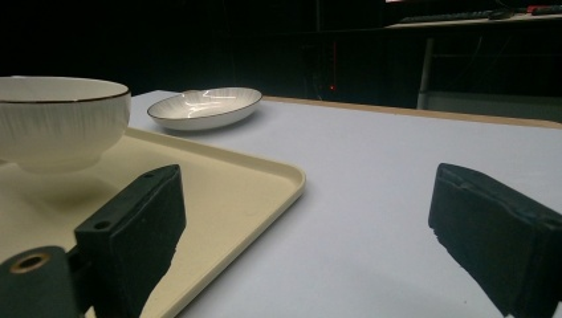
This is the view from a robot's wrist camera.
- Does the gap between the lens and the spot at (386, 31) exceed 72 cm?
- Yes
